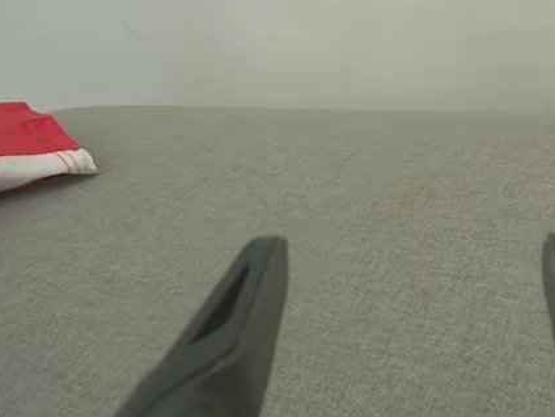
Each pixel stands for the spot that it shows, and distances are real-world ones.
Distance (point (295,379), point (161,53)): 54.0 centimetres.
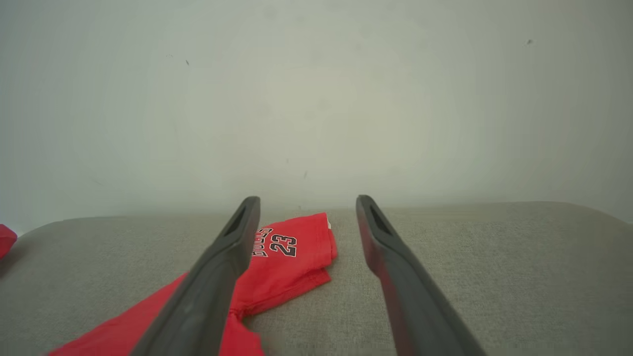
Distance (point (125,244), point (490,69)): 57.2 centimetres.
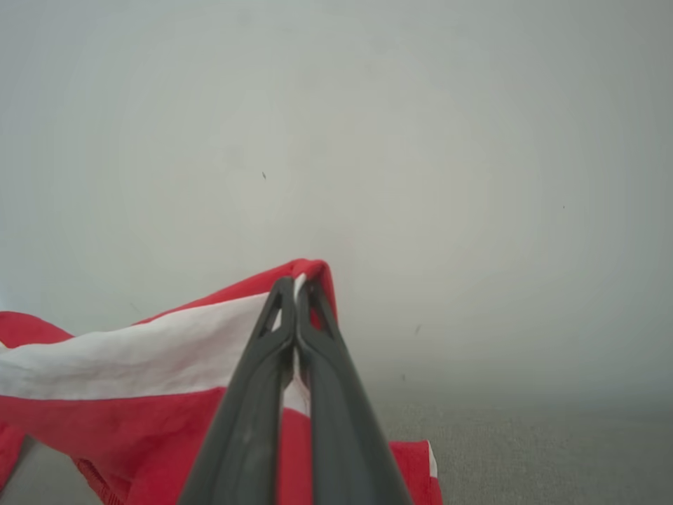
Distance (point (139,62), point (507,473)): 48.2 centimetres.
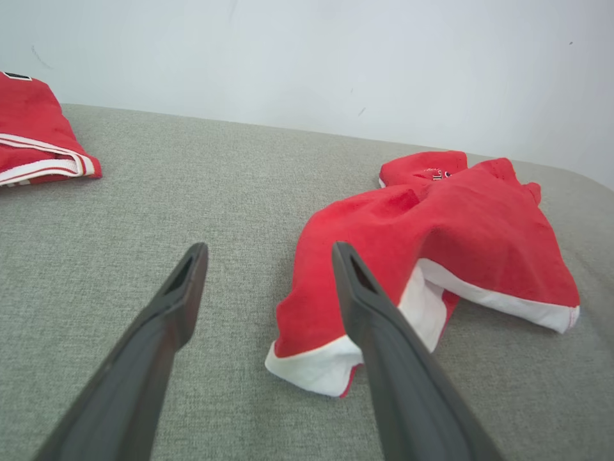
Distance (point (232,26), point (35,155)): 39.2 centimetres.
